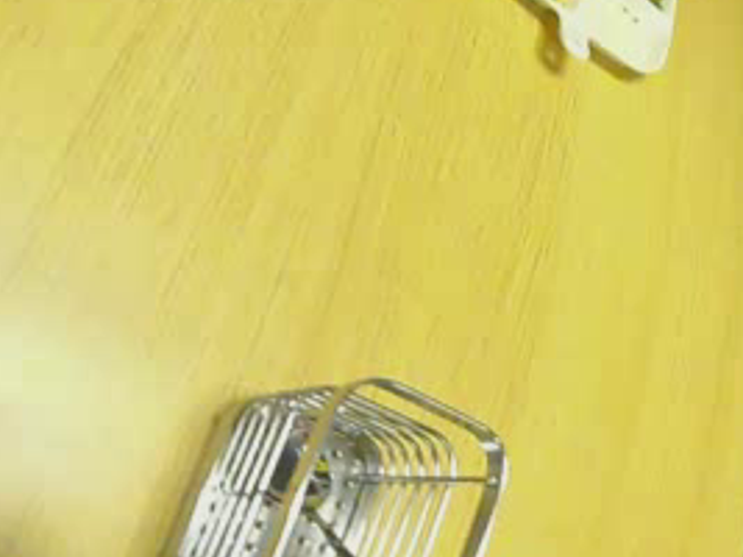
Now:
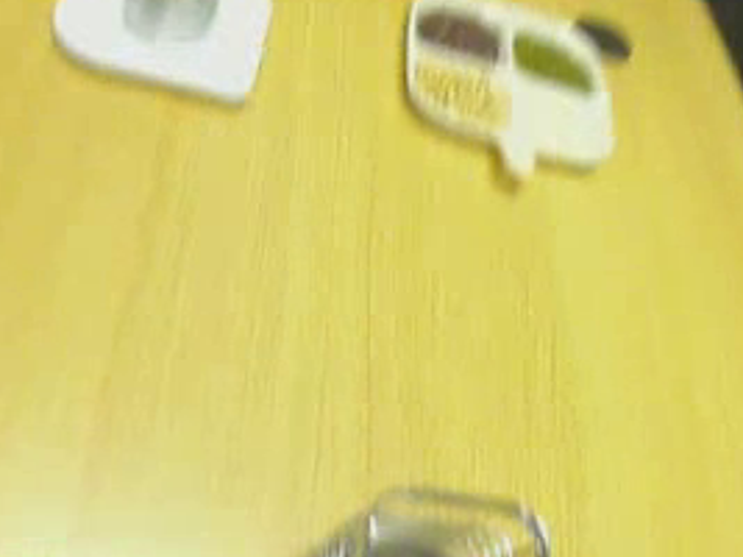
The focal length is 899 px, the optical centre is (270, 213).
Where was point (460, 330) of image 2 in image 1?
[456, 196]
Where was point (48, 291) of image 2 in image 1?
[38, 26]
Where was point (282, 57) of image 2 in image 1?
out of view
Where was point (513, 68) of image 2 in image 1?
out of view
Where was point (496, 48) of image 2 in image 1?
out of view
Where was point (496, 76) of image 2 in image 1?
out of view
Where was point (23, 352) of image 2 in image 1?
out of view
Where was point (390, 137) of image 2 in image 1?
out of view
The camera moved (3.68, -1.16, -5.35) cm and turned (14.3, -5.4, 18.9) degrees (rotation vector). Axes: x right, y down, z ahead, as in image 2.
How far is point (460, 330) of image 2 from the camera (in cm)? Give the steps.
In image 1: (456, 196)
Lens distortion: too large to triangulate
Estimated depth ≈ 45.9 cm
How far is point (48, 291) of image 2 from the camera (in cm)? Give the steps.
In image 1: (38, 26)
Lens distortion: too large to triangulate
Estimated depth ≈ 43.0 cm
